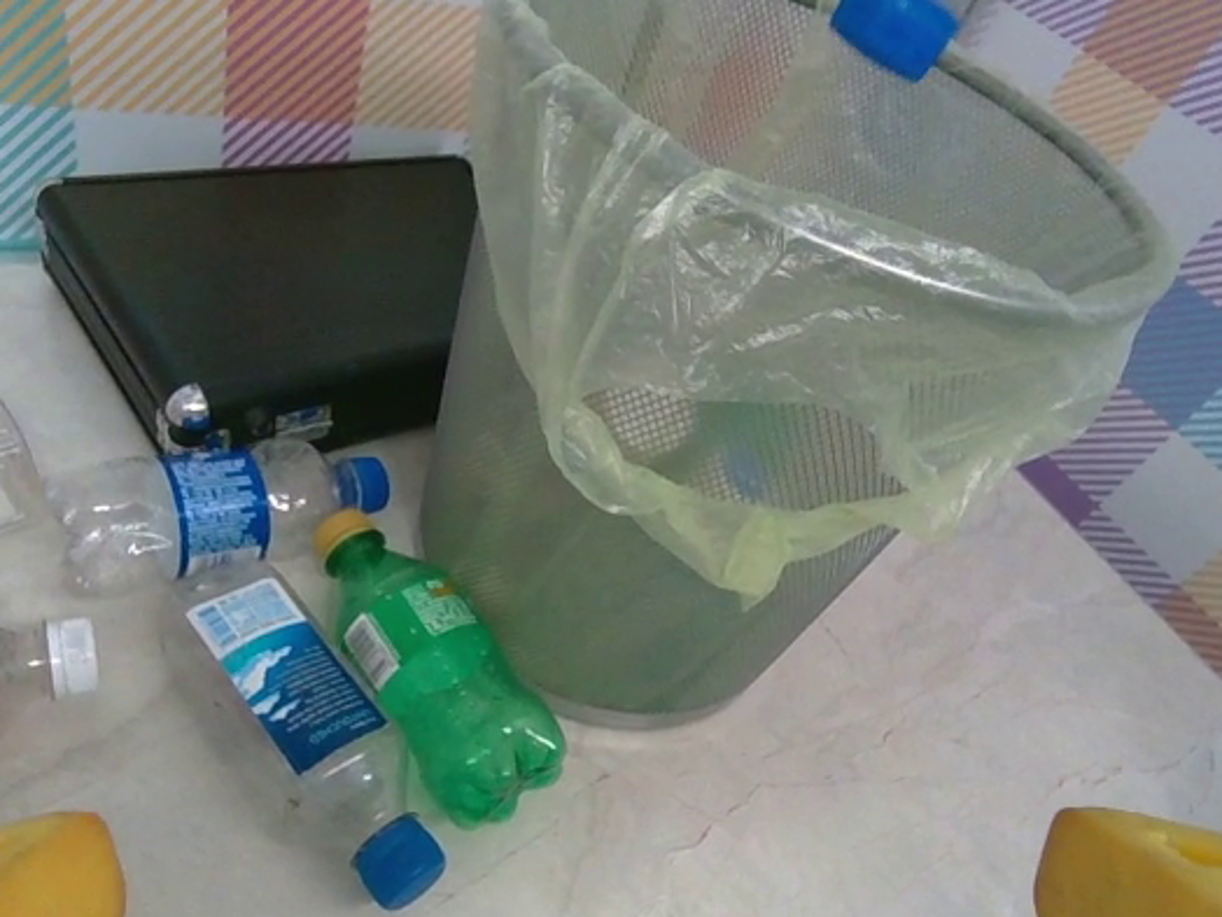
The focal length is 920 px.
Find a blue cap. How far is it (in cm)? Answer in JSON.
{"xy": [887, 17], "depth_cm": 23.3}
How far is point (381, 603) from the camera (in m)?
0.398
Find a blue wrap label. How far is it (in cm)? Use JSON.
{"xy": [311, 705], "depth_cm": 35.6}
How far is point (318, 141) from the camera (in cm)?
63.0
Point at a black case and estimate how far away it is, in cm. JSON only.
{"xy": [295, 292], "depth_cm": 50.6}
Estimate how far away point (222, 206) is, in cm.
54.0
